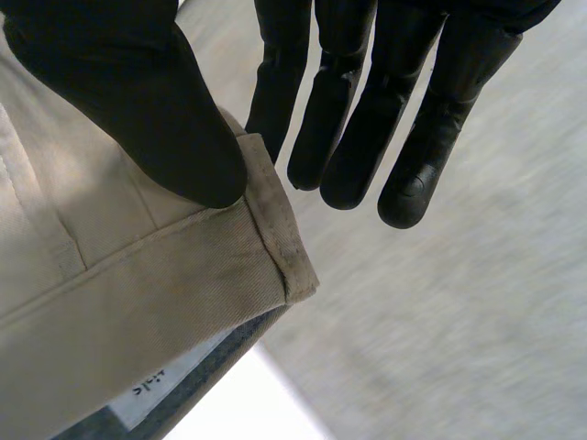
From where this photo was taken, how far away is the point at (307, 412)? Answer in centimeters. 74.6cm
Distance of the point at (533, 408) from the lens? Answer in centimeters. 61.3cm
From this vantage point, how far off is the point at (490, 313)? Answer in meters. 0.645m
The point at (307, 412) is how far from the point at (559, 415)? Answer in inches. 17.5in
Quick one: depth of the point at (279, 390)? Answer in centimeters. 73.8cm
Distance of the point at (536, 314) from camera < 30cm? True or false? False
